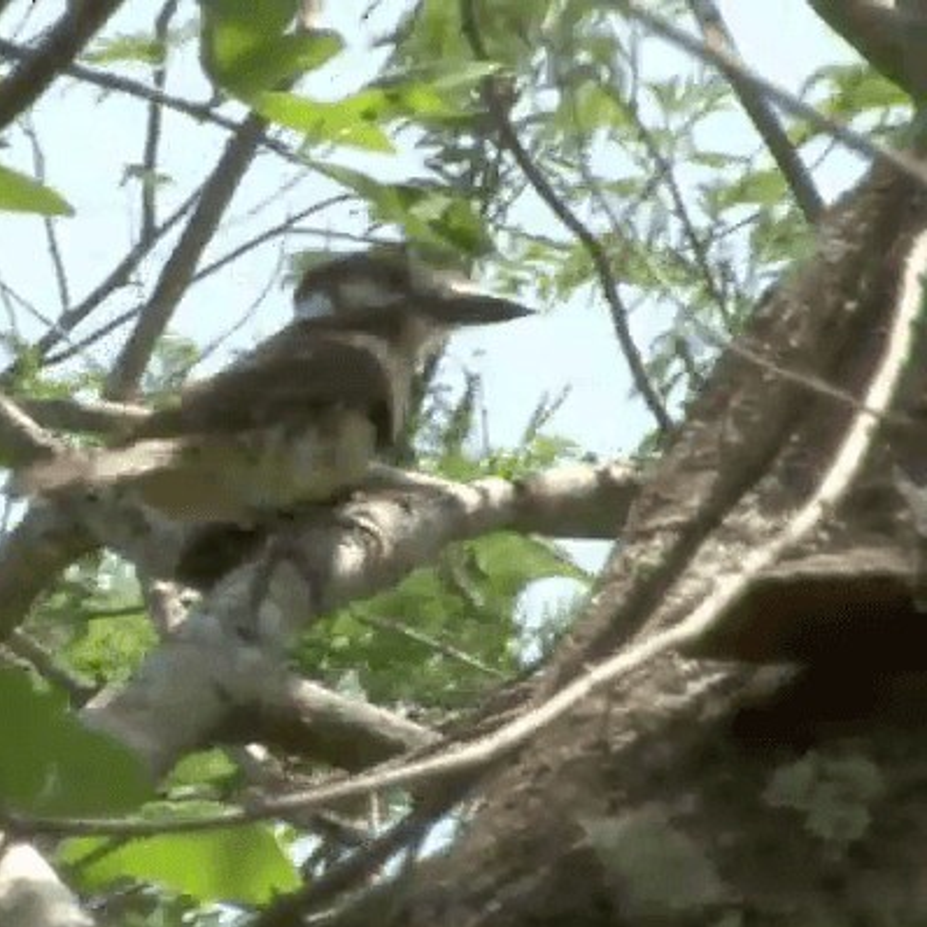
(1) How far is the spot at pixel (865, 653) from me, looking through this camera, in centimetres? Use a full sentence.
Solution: In this image, the depth of the spot at pixel (865, 653) is roughly 75.0 cm.
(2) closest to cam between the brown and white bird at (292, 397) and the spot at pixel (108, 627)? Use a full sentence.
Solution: Measured from the camera, the closer of the brown and white bird at (292, 397) and the spot at pixel (108, 627) is the spot at pixel (108, 627).
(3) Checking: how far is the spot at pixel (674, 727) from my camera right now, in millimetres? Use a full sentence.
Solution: In camera coordinates, the spot at pixel (674, 727) has a depth of 763 mm.
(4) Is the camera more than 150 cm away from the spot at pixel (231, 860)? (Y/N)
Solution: N
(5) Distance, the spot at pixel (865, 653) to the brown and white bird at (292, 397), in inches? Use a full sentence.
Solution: The spot at pixel (865, 653) and the brown and white bird at (292, 397) are 26.6 in apart.
